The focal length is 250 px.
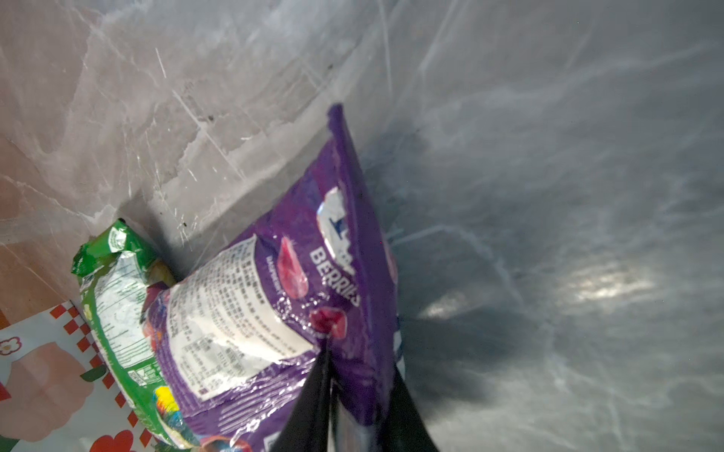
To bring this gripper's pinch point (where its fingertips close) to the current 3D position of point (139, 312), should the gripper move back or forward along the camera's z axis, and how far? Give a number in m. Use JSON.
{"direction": "forward", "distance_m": 0.049}

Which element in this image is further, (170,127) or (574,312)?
(170,127)

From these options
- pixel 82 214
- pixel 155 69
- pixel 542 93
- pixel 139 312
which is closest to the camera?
pixel 542 93

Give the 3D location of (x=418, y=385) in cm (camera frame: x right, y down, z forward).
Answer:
(2.7, 6.3, 10.3)

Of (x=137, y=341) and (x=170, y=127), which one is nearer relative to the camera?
(x=170, y=127)

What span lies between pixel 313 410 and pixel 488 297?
60 mm

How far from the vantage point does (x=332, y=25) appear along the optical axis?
79 mm

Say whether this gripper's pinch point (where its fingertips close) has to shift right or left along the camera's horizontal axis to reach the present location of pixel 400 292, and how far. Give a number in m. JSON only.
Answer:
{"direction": "right", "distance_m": 0.019}

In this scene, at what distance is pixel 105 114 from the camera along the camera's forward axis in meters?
0.149

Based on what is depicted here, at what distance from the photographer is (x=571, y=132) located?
6.1 cm

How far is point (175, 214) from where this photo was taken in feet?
0.480

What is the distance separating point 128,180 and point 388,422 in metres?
0.191

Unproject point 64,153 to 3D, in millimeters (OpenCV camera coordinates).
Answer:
(-215, -46, 188)

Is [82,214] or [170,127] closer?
[170,127]

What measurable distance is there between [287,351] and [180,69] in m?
0.120

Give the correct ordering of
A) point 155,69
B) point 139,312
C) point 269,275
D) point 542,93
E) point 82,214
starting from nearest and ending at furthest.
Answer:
1. point 542,93
2. point 269,275
3. point 155,69
4. point 139,312
5. point 82,214

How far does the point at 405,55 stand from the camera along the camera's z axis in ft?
0.236

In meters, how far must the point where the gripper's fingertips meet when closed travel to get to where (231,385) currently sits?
0.046

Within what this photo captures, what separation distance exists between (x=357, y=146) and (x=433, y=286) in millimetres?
52

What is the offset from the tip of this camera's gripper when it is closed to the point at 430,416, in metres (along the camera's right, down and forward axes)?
(0.033, 0.026, 0.011)

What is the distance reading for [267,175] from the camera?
10.7cm

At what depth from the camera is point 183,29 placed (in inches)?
4.14

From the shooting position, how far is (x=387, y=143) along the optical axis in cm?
8.1

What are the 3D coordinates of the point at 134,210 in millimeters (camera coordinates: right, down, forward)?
(-143, -5, 166)

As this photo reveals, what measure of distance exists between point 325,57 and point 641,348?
11.9 cm

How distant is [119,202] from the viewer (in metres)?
0.172

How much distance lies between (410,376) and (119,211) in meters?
0.209
